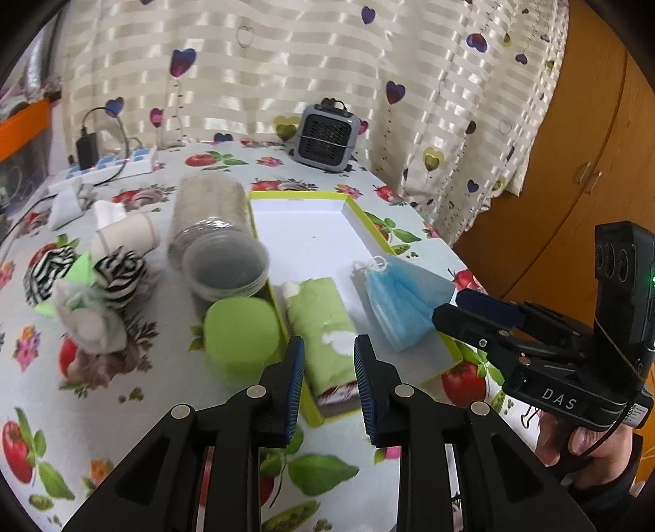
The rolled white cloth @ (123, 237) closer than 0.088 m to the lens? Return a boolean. false
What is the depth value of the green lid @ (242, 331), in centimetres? Its depth is about 14.7 cm.
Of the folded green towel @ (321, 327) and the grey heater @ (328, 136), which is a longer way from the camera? Probably the grey heater.
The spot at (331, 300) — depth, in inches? I'd say 8.5 in.
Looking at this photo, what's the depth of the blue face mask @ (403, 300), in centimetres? The depth is 23.9 cm.
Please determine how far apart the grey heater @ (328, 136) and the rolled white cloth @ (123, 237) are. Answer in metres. They're about 0.401 m apart.
